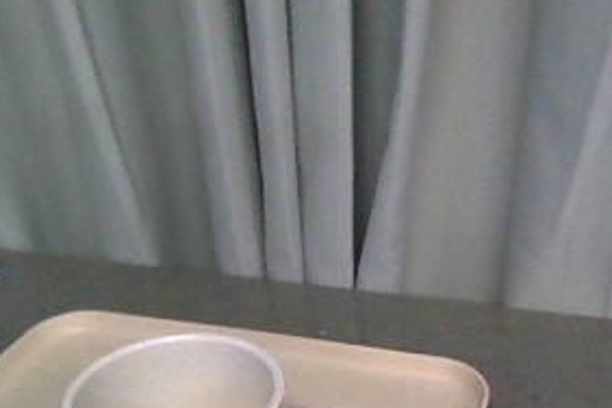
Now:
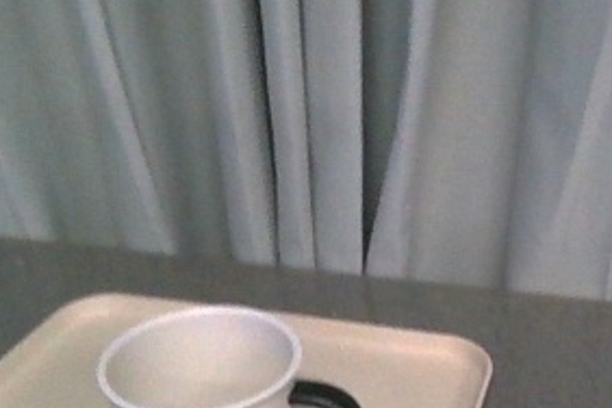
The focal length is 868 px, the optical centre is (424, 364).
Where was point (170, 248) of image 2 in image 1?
[152, 259]
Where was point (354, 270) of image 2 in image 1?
[345, 284]
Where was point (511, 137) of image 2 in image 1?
[509, 147]
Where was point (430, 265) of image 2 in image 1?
[425, 280]
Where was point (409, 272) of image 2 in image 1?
[402, 286]
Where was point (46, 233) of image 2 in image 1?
[22, 242]
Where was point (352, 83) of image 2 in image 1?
[342, 90]
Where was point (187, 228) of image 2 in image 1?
[171, 239]
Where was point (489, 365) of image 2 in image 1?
[486, 391]
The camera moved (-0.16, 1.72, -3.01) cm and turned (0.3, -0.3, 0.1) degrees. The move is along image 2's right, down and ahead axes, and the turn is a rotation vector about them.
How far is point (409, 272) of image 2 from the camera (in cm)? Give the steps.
Same point in image 1: (402, 286)
Lens distortion: small
With the camera's turn undone = (402, 286) rotated by (-0.3, 0.3, -0.1) degrees = (406, 291)
Parallax in y = 291 − 272 = 19 px
Pixels from centre = 291 − 364 = -73 px
Depth = (focal length × move down − pixels from centre × move ahead) / parallax = (868 × 1.72 − (-73) × (-3.01)) / 19 = (1492.96 − 219.73) / 19 = 1273.23 / 19 = 67.0 cm
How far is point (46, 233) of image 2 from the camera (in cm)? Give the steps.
Same point in image 1: (22, 242)
Lens distortion: small
With the camera's turn undone = (22, 242) rotated by (-0.3, 0.3, -0.1) degrees = (28, 248)
Parallax in x = 28 − 46 = -18 px
Pixels from centre = 28 − 424 = -396 px
Depth = (focal length × move right − pixels from centre × move ahead) / parallax = (868 × (-0.16) − (-396) × (-3.01)) / (-18) = (-138.88 − 1191.96) / (-18) = -1330.84 / (-18) = 73.9 cm
